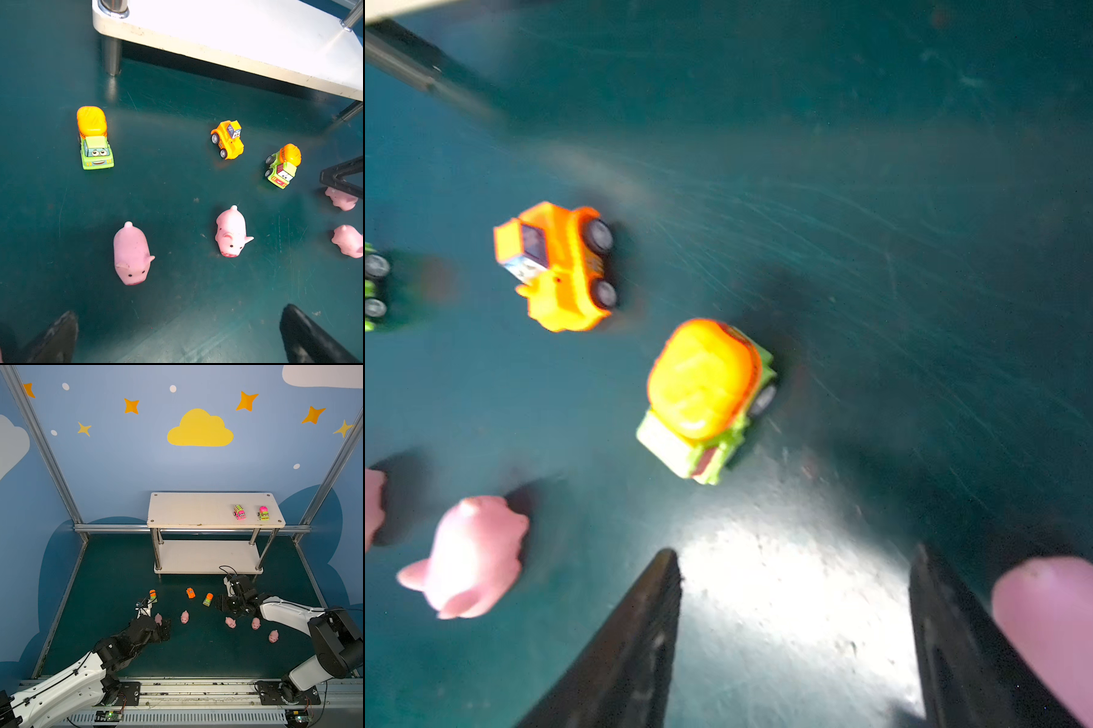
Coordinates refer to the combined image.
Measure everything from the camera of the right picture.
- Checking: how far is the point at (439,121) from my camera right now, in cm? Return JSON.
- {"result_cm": 24.0}
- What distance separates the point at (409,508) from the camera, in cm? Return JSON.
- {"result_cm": 24.2}
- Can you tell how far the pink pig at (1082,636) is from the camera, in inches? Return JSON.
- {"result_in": 3.1}
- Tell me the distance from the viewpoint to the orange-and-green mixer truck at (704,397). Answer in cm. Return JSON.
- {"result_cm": 11.4}
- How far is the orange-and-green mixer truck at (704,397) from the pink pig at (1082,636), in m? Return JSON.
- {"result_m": 0.098}
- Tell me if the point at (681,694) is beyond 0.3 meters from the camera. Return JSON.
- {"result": false}
